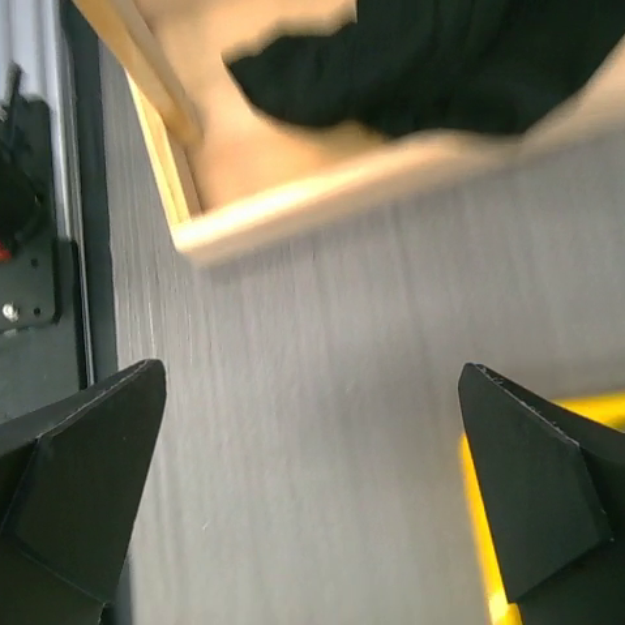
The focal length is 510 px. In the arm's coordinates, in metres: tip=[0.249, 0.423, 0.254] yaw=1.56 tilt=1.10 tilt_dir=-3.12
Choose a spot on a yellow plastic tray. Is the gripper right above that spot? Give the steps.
Yellow plastic tray: at (623, 410)
Going straight down, the gripper lands at: (335, 408)
Gap right in the picture ≈ 0.169 m
Gap up in the picture ≈ -0.004 m
Picture right, in the arm's axes = (cos(yaw), sin(yaw)) = (cos(1.56), sin(1.56)) = (0.011, 1.000)
Picture up, in the arm's axes = (-sin(yaw), cos(yaw)) = (-1.000, 0.011)
Move = gap right × picture right + gap up × picture up = 0.169 × (0.011, 1.000) + (-0.004) × (-1.000, 0.011) = (0.006, 0.169) m
Target = tip + move = (0.249, 0.423) + (0.006, 0.169) = (0.255, 0.592) m
Distance to move = √(0.006² + 0.169²) = 0.169 m
Lined up (within 0.02 m)? 0.169 ≥ 0.02, so no
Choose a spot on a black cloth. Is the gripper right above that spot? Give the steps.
Black cloth: at (483, 65)
Going straight down, the gripper lands at: (335, 408)
Gap right in the picture ≈ 0.092 m
Gap up in the picture ≈ 0.195 m
Picture right, in the arm's axes = (cos(yaw), sin(yaw)) = (cos(1.56), sin(1.56)) = (0.011, 1.000)
Picture up, in the arm's axes = (-sin(yaw), cos(yaw)) = (-1.000, 0.011)
Move = gap right × picture right + gap up × picture up = 0.092 × (0.011, 1.000) + 0.195 × (-1.000, 0.011) = (-0.194, 0.094) m
Target = tip + move = (0.249, 0.423) + (-0.194, 0.094) = (0.055, 0.517) m
Distance to move = √((-0.194)² + 0.094²) = 0.216 m
Lined up (within 0.02 m)? 0.216 ≥ 0.02, so no
